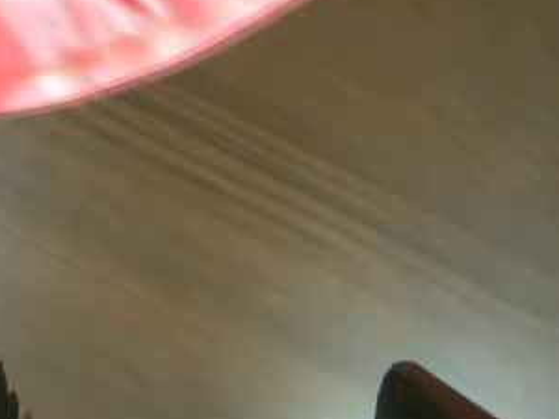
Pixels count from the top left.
What's the z-distance of the spot at 435,75 from the camera?
(A) 28.5 cm
(B) 47.3 cm
Answer: A
depth from camera for the spot at 418,295
(A) 52.4 cm
(B) 10.0 cm
(C) 30.1 cm
(D) 17.3 cm
Answer: C
the depth at the spot at 541,184?
(A) 13.7 cm
(B) 29.1 cm
(C) 6.4 cm
Answer: B
Estimate the camera's range to the spot at 268,353.
(A) 30.9 cm
(B) 12.9 cm
(C) 19.9 cm
(D) 8.3 cm
Answer: A
Give the depth of the spot at 390,6 relative to the camera.
(A) 102.5 cm
(B) 66.5 cm
(C) 28.0 cm
(D) 43.2 cm
Answer: C
How far back from the lens is the spot at 188,340?
(A) 259.3 cm
(B) 31.0 cm
(C) 62.9 cm
(D) 127.8 cm
Answer: B
Can you measure the spot at 418,295 to the spot at 541,184?
(A) 7.5 cm
(B) 12.2 cm
(C) 20.0 cm
(D) 4.6 cm
Answer: A
